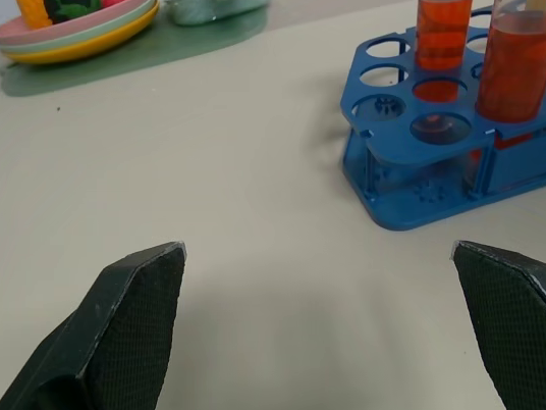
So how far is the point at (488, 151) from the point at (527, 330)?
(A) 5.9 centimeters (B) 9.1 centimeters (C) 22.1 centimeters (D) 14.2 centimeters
(D) 14.2 centimeters
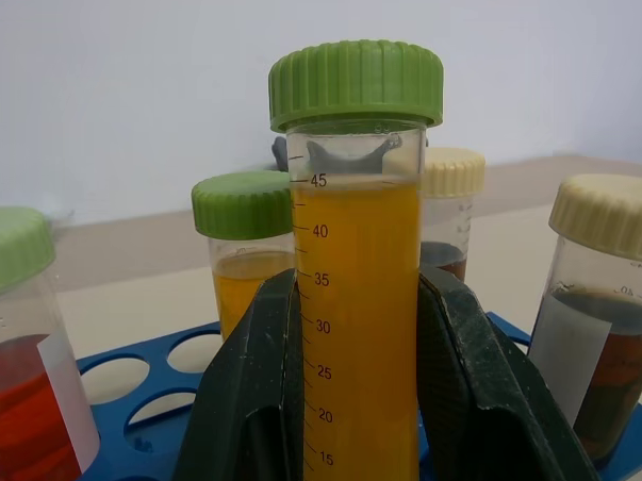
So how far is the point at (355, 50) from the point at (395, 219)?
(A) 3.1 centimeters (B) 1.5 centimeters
(A) 3.1 centimeters
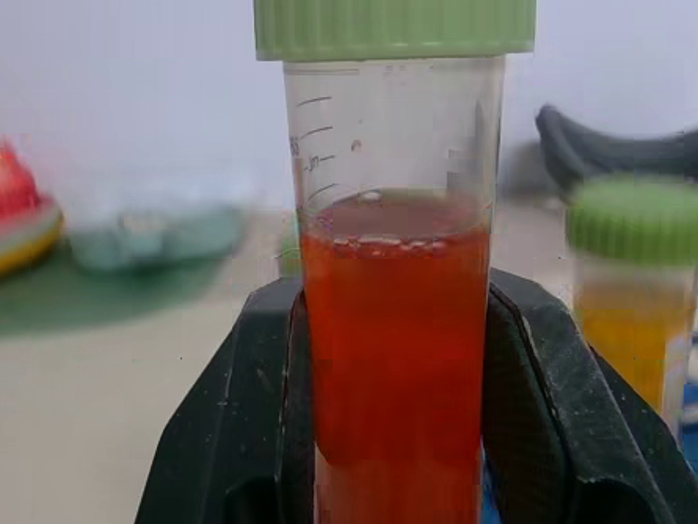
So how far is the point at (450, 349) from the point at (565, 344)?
1.4 centimeters.
